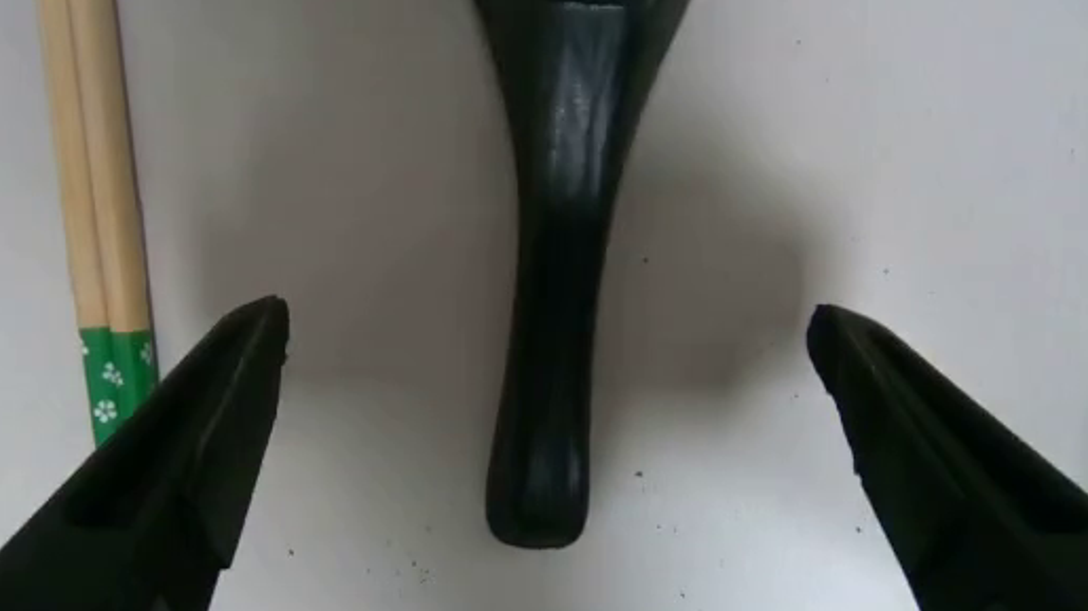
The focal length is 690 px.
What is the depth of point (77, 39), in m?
0.134
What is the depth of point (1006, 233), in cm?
14.8
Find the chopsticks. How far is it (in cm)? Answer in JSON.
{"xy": [94, 174], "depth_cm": 13.7}
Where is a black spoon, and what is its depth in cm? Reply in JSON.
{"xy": [558, 174], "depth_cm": 12.7}
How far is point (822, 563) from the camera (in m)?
0.157
